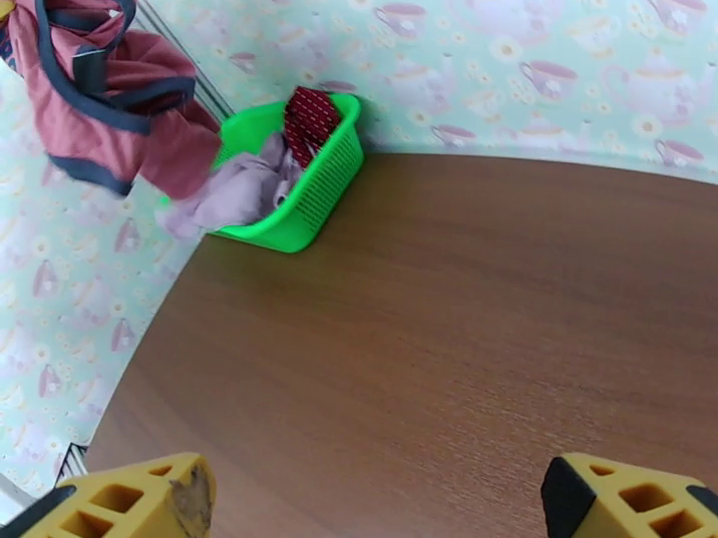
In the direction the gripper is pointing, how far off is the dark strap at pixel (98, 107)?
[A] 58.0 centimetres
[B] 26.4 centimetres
[B]
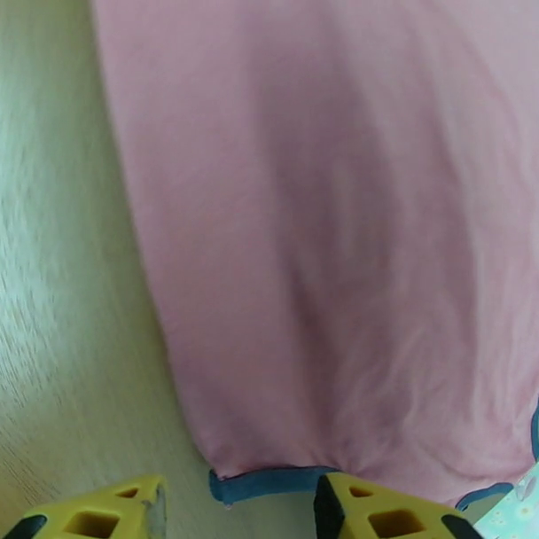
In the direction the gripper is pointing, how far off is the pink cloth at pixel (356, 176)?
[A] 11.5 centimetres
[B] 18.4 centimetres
[A]
